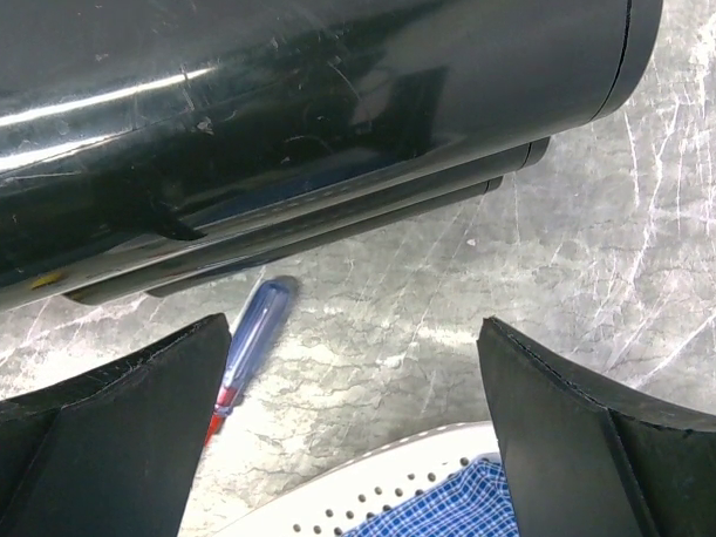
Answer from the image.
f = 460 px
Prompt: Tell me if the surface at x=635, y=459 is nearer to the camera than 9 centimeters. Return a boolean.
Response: True

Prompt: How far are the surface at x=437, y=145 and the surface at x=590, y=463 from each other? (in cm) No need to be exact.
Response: Roughly 8 centimeters.

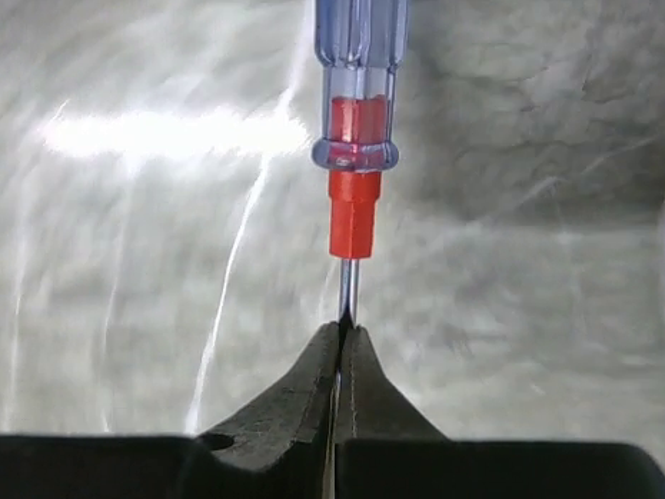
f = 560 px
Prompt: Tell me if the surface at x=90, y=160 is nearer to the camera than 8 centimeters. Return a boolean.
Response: False

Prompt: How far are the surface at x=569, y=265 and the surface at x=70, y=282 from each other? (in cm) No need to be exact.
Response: Roughly 18 centimeters.

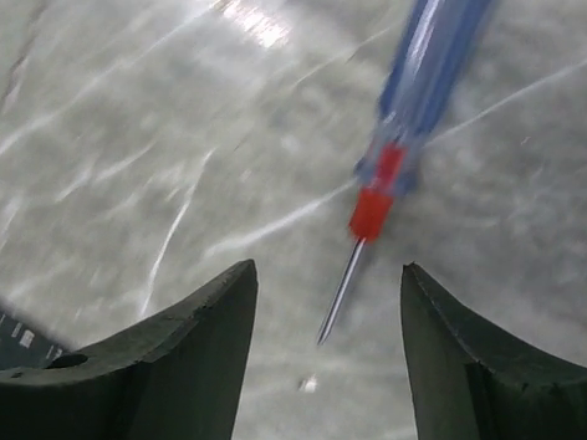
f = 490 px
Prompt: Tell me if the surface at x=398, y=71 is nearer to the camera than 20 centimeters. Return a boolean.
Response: True

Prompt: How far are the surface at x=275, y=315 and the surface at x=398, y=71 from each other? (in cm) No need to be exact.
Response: Roughly 12 centimeters.

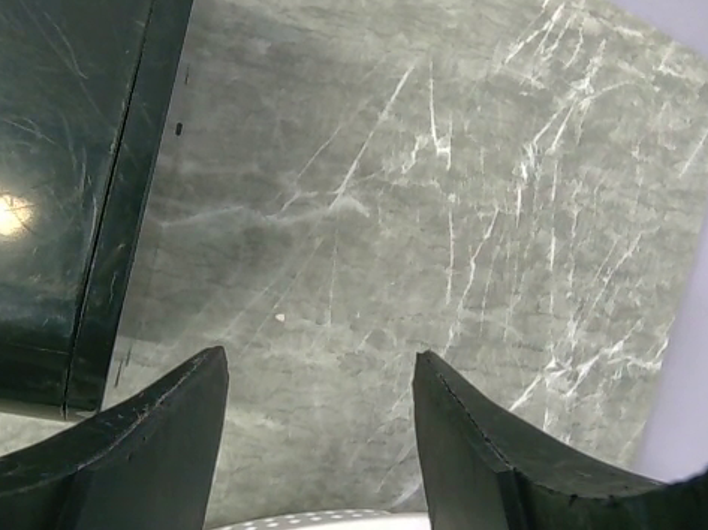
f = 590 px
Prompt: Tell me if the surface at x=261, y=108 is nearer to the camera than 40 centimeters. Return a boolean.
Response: True

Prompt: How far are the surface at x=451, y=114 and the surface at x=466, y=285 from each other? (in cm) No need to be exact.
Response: Roughly 10 centimeters.

